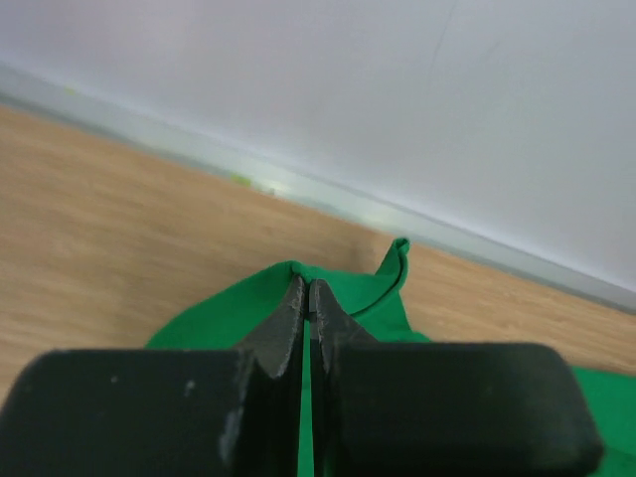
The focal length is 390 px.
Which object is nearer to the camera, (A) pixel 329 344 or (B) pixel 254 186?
(A) pixel 329 344

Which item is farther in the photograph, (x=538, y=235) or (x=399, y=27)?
(x=538, y=235)

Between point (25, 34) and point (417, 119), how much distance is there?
0.275 meters

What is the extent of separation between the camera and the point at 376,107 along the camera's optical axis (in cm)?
26.9

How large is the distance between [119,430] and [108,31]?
11.46 inches

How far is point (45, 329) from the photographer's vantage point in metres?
0.239

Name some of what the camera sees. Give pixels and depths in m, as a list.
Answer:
- green t-shirt [368, 308]: 0.314 m

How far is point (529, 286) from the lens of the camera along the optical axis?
388mm

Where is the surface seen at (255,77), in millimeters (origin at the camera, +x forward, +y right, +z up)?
(263, -43, 111)

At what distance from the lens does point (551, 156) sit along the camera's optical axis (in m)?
0.281

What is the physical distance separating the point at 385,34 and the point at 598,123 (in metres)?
0.151

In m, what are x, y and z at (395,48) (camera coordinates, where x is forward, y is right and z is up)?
(0.225, 0.044, 0.112)

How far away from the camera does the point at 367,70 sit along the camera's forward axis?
24.2 cm

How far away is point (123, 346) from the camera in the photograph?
0.825ft

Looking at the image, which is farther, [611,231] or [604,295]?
[604,295]

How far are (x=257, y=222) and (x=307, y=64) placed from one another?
0.125m

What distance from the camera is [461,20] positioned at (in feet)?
0.667

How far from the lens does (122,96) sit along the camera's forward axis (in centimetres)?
30.1
